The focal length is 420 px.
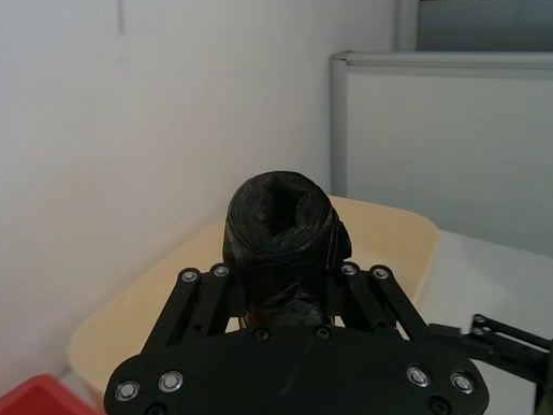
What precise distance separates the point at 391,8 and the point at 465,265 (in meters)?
0.480

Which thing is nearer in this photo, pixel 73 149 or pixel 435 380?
pixel 435 380

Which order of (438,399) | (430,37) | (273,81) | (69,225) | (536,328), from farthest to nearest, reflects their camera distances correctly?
(430,37), (273,81), (536,328), (69,225), (438,399)

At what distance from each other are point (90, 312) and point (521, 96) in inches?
23.13

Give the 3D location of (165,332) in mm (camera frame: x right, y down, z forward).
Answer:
(-35, 39, 132)

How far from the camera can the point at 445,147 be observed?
0.635 m

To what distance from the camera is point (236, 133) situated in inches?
21.73

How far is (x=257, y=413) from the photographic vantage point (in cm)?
9.6

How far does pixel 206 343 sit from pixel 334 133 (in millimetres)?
648

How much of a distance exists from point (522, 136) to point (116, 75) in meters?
0.515

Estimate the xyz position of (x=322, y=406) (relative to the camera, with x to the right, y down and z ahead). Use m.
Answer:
(0.011, 0.046, 0.097)

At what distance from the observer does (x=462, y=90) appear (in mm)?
584

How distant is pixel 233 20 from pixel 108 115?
189 mm

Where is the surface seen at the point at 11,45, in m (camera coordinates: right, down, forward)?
(-0.203, -0.124, 0.314)

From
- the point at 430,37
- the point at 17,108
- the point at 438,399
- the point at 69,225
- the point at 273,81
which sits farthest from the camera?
the point at 430,37

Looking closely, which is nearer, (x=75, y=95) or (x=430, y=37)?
(x=75, y=95)

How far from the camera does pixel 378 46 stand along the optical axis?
0.760 meters

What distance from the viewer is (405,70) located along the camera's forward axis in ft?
1.997

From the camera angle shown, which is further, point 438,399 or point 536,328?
point 536,328

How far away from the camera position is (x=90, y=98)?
38.1cm

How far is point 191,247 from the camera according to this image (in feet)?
1.688

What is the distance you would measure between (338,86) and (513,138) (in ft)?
0.870

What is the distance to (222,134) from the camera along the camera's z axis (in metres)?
0.533
